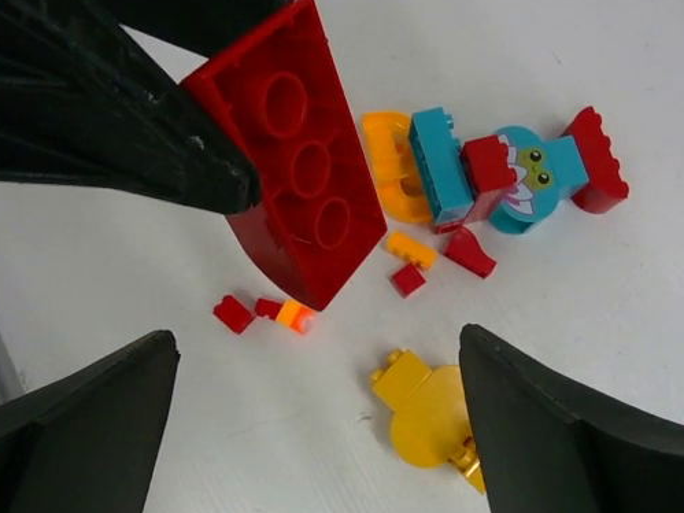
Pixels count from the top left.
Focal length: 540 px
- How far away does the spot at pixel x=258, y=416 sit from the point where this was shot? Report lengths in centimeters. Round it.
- 33 cm.
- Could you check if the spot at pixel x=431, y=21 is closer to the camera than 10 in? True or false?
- False.
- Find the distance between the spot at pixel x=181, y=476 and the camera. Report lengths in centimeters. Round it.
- 32 cm.
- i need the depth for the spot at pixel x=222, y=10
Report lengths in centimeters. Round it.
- 12 cm.
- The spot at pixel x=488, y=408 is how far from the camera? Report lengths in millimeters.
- 123 mm.
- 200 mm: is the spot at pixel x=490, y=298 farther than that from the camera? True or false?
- True.
